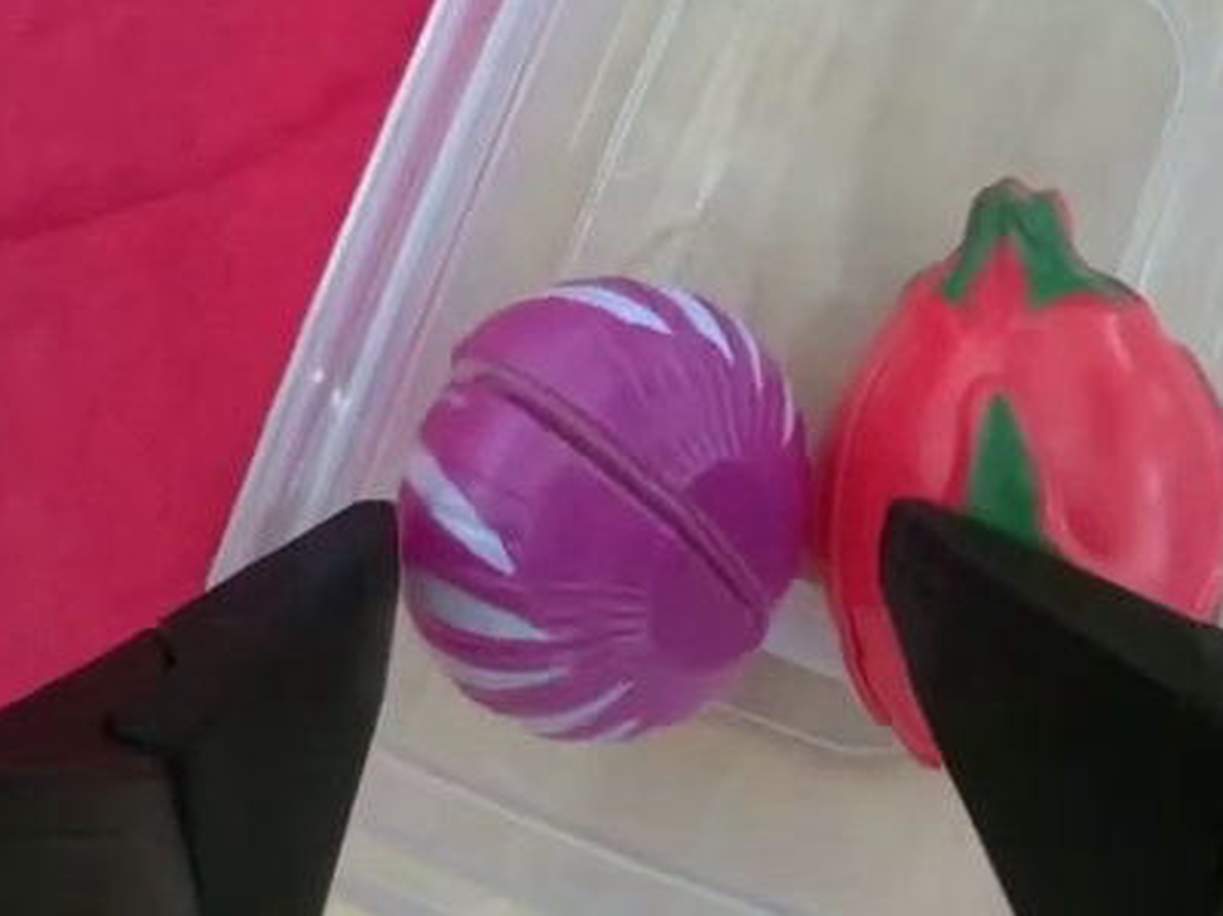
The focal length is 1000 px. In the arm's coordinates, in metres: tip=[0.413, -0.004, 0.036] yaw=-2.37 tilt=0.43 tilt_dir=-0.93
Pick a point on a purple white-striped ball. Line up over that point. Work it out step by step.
Purple white-striped ball: pixel (608, 510)
Spot straight below the gripper: (648, 552)
Gap right in the image ~ -0.005 m
Gap up in the image ~ 0.005 m
Image right, in the arm's axes = (cos(yaw), sin(yaw)) = (cos(-2.37), sin(-2.37)) = (-0.717, -0.697)
Image up, in the arm's axes = (-sin(yaw), cos(yaw)) = (0.697, -0.717)
Move = gap right * image right + gap up * image up = -0.005 * (-0.717, -0.697) + 0.005 * (0.697, -0.717) = (0.007, 0.000) m
Goal = tip + move = (0.413, -0.004) + (0.007, 0.000) = (0.420, -0.004) m
Length of the move = sqrt(0.007**2 + 0.000**2) = 0.007 m
Lined up before moving (within 0.02 m)? 0.007 < 0.02, so yes
